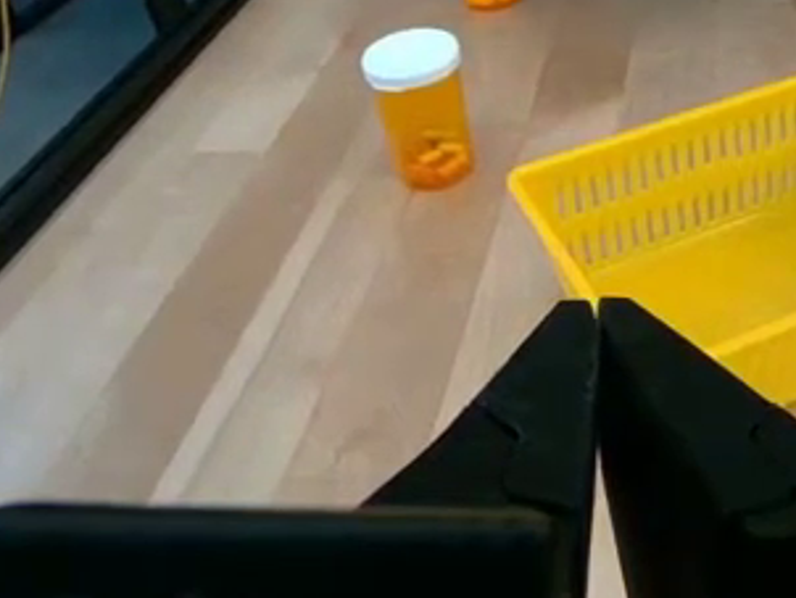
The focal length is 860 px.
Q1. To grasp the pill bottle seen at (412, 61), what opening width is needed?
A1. 4cm

